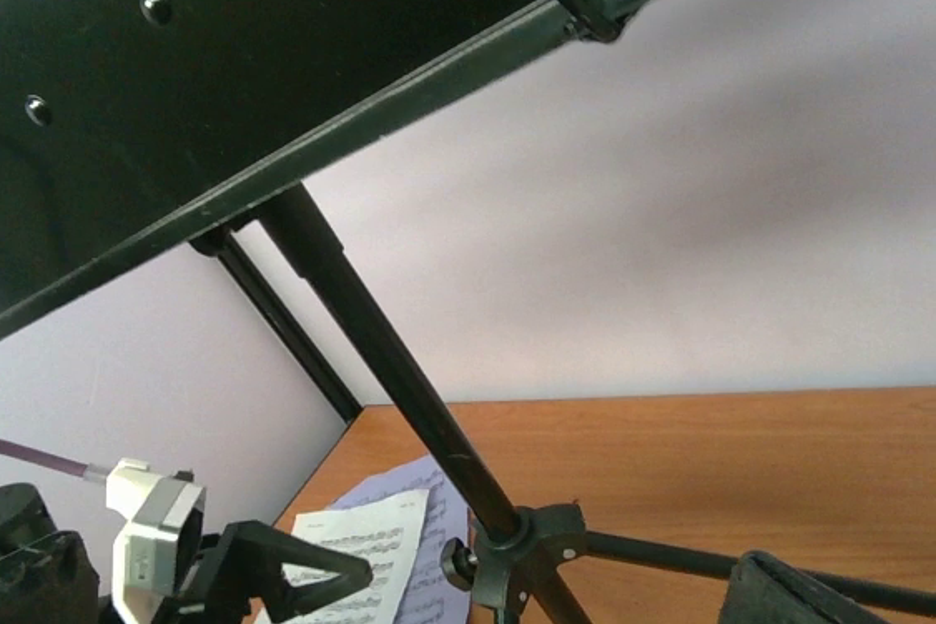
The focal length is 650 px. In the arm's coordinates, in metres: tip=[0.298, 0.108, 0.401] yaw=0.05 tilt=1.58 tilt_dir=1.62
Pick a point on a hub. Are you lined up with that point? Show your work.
Hub: at (527, 549)
Going straight down, the gripper lands: below the picture
Error right in the picture ~ -0.031 m
Error up in the picture ~ 0.169 m
Picture right, in the arm's axes = (cos(yaw), sin(yaw)) = (cos(0.05), sin(0.05)) = (0.999, 0.050)
Picture up, in the arm's axes = (-sin(yaw), cos(yaw)) = (-0.050, 0.999)
Move = error right * picture right + error up * picture up = -0.031 * (0.999, 0.050) + 0.169 * (-0.050, 0.999) = (-0.039, 0.167) m
Target = tip + move = (0.298, 0.108) + (-0.039, 0.167) = (0.259, 0.275) m
Length of the move = sqrt((-0.039)**2 + 0.167**2) = 0.171 m
Lined up (within 0.02 m)? 0.171 >= 0.02, so no
